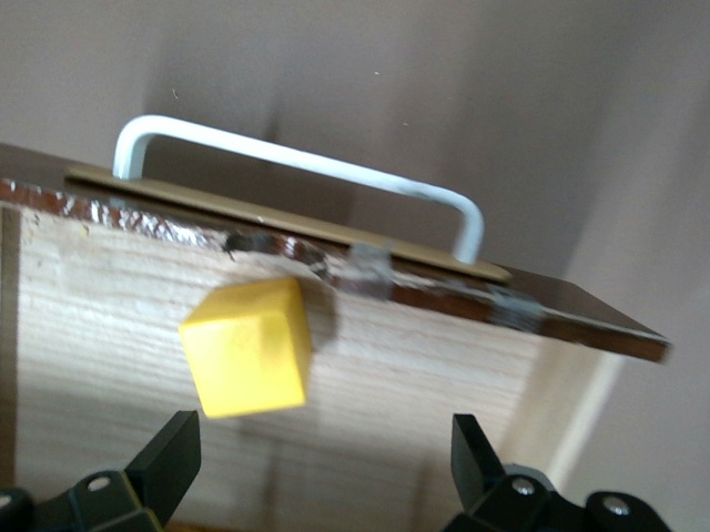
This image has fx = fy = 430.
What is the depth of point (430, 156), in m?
0.34
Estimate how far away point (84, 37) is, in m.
0.31
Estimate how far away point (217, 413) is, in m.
0.20
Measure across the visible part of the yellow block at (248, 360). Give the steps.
True size ≈ 6.4 cm
Edges: (237, 286), (256, 411)
Size in the image = √((256 - 237)² + (411 - 286)²) = 126 px
